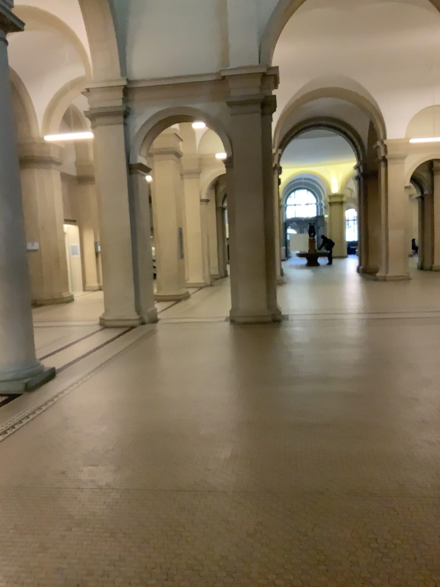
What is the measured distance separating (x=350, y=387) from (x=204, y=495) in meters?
2.41

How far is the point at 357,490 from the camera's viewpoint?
3.00m

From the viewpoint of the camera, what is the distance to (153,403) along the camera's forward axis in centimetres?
471

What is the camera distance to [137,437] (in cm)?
392

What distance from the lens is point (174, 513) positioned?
9.28 feet

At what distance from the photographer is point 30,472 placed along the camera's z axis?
3.41 m

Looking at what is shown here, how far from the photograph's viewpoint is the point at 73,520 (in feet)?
9.17

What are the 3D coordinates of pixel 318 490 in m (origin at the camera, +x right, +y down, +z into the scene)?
(0.61, 1.25, 3.01)

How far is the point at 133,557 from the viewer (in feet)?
8.07

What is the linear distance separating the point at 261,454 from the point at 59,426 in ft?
5.96

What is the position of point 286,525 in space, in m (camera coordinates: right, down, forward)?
(0.37, 1.30, 2.67)

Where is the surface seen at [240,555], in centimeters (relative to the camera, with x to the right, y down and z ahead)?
(11, 134, 245)

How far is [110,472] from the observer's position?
132 inches

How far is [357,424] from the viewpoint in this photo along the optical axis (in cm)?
405
